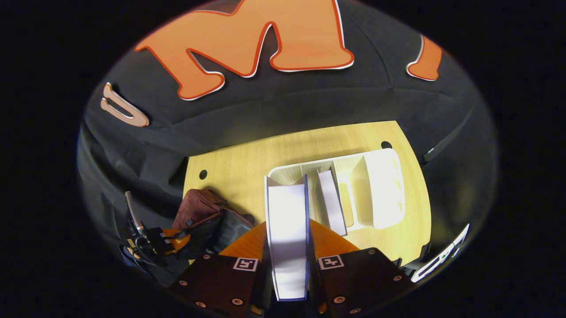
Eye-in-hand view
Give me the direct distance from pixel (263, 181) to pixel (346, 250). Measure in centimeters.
It's about 48.4 cm.

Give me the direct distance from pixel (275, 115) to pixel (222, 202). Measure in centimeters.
It's about 40.7 cm.

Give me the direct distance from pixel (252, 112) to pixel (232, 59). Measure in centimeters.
It's about 18.6 cm.

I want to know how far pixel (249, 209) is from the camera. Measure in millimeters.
Pixel (249, 209) sits about 509 mm away.

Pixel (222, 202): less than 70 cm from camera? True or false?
true

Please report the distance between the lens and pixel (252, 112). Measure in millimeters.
I'd say 346 mm.

